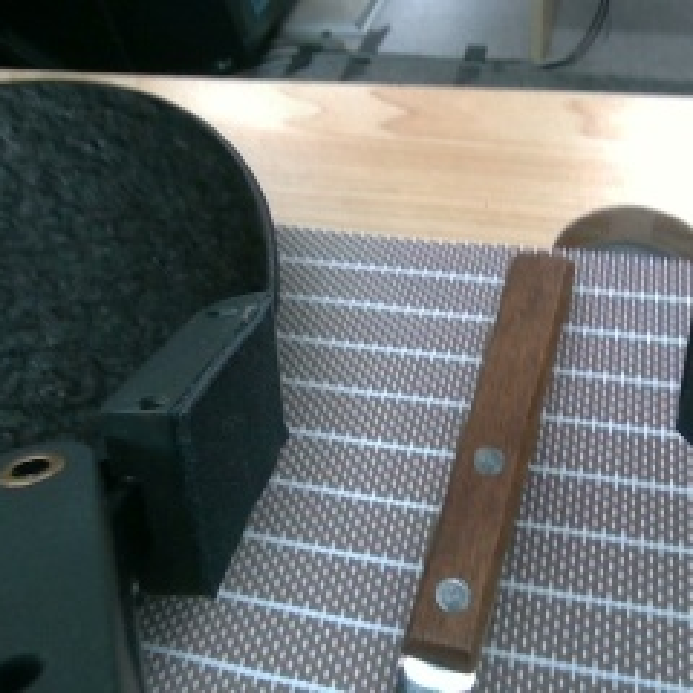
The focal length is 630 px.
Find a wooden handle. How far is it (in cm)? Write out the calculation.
Pixel: (472, 541)
Endpoints: (457, 450), (527, 469)
Apparent span = √((527 − 457)² + (469 − 450)²) = 73 px
Actual span ≈ 1.4 cm
Distance from the camera = focal length × actual span ÷ apparent span = 630 × 1.4 ÷ 73 = 12.1 cm
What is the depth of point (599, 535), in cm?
12.9
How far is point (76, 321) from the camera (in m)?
0.160
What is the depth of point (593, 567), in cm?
12.6
